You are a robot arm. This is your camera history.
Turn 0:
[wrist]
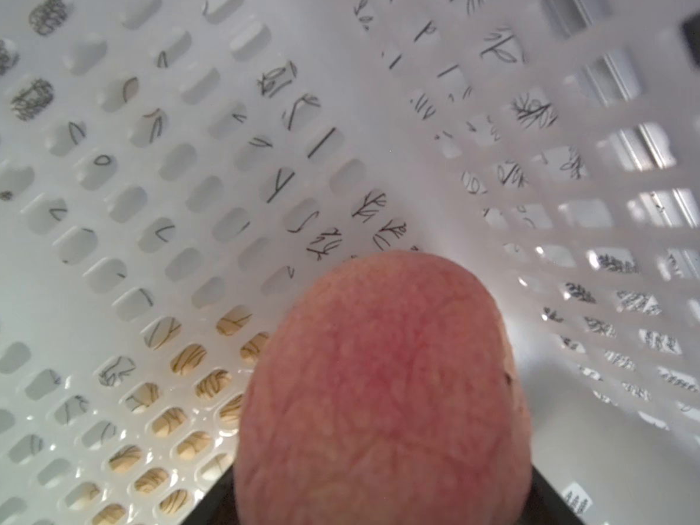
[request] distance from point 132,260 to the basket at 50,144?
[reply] 3.1 cm
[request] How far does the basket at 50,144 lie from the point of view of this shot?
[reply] 10.0 cm
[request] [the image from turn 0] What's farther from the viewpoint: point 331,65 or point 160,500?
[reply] point 160,500
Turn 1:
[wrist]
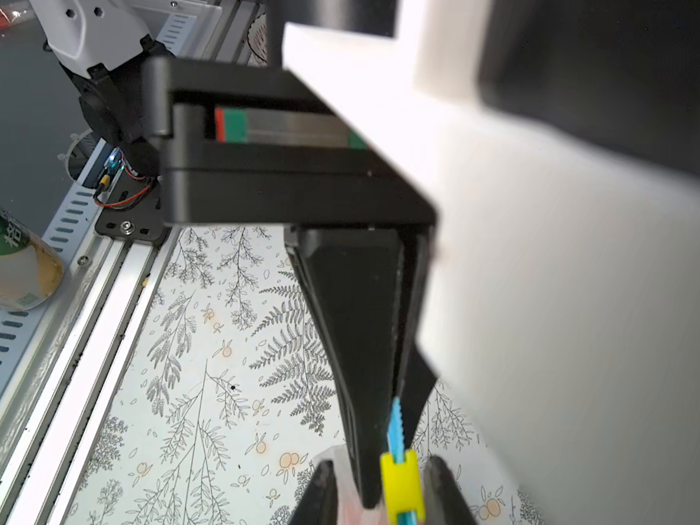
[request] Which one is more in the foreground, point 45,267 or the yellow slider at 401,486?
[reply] the yellow slider at 401,486
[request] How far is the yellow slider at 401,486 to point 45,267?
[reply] 40.8 cm
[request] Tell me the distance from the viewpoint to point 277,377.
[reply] 38.1 cm
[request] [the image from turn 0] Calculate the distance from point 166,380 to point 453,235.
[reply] 8.9 cm
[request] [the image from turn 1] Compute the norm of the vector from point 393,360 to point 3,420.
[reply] 41.3 cm
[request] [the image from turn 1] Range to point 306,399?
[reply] 37.4 cm
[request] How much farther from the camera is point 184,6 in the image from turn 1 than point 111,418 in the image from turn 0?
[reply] 49.1 cm
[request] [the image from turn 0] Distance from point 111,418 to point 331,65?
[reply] 10.8 cm
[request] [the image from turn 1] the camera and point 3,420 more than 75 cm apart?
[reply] no
